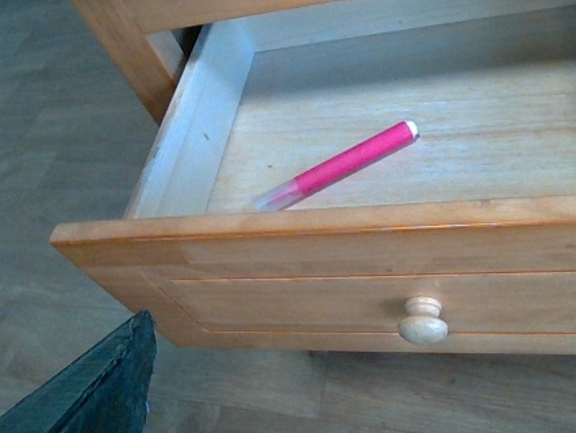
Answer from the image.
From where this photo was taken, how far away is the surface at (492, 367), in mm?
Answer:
573
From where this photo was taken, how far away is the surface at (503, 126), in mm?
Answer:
374
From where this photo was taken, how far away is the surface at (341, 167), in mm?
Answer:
387
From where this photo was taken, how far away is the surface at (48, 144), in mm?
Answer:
1097
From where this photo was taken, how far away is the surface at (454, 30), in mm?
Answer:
445
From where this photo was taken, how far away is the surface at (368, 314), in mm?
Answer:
299
